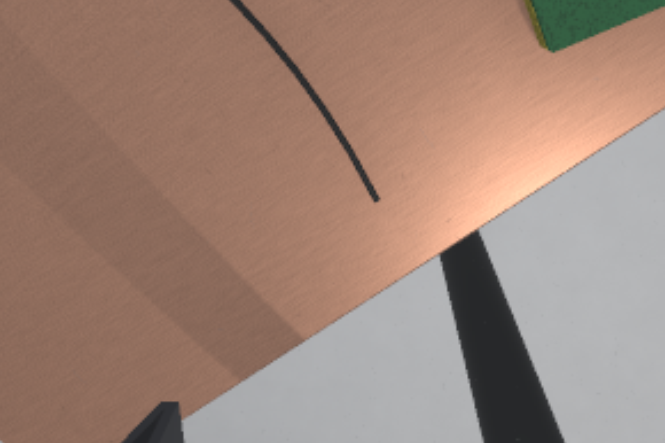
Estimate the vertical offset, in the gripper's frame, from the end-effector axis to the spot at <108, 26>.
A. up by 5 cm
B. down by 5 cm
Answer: A. up by 5 cm
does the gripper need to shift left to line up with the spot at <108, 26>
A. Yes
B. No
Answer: A. Yes
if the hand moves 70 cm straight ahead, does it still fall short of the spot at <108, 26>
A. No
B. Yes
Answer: A. No
